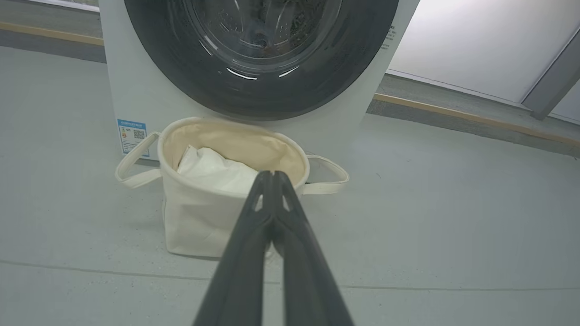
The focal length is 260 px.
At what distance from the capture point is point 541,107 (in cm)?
182.1

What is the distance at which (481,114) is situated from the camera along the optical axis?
1483 millimetres

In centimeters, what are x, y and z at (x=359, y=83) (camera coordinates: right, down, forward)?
(15.4, -17.9, 57.5)

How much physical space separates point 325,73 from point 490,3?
154.5 centimetres

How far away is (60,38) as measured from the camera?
1029 mm

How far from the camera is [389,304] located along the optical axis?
0.576m

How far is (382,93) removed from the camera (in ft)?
4.323

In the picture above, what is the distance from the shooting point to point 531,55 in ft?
5.457

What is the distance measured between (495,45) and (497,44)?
0.057 feet

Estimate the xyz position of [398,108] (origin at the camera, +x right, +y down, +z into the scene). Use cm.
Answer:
(57.2, -28.9, 136.9)

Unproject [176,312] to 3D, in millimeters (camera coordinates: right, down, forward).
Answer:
(-203, 267, 455)

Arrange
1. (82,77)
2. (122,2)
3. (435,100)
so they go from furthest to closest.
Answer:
(435,100) → (82,77) → (122,2)

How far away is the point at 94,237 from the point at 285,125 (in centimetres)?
48.2

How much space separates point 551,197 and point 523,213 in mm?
314

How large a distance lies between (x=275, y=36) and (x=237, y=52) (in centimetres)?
8.9

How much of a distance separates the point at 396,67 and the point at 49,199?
67.20 inches

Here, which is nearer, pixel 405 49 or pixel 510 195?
pixel 510 195

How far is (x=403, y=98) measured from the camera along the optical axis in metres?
1.343

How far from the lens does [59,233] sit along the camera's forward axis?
0.499 meters

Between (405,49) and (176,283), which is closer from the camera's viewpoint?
(176,283)

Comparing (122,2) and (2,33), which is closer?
(122,2)

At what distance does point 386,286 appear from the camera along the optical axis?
0.608 metres

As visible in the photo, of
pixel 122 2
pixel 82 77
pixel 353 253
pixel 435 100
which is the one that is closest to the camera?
pixel 122 2
